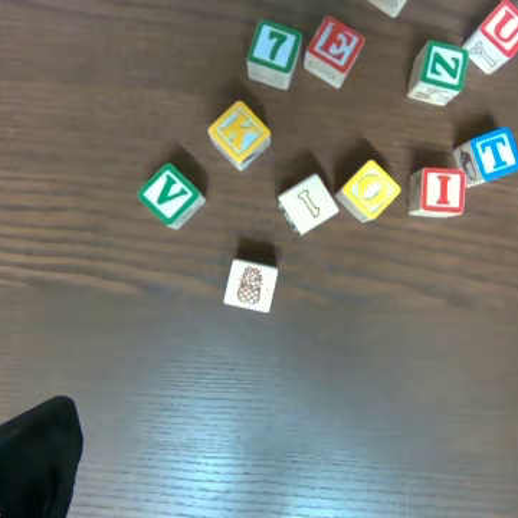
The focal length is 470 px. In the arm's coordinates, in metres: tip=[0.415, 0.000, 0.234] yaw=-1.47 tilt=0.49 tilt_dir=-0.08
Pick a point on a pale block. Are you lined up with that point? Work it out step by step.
Pale block: pixel (308, 207)
Going straight down, the gripper lands at: (266, 315)
Error right in the image ≈ 0.025 m
Error up in the image ≈ 0.073 m
Image right, in the arm's axes = (cos(yaw), sin(yaw)) = (cos(-1.47), sin(-1.47)) = (0.101, -0.995)
Image up, in the arm's axes = (-sin(yaw), cos(yaw)) = (0.995, 0.101)
Move = error right × image right + error up × image up = 0.025 × (0.101, -0.995) + 0.073 × (0.995, 0.101) = (0.075, -0.018) m
Target = tip + move = (0.415, 0.000) + (0.075, -0.018) = (0.490, -0.018) m
Length of the move = √(0.075² + (-0.018)²) = 0.077 m
Lined up (within 0.02 m)? 0.077 ≥ 0.02, so no
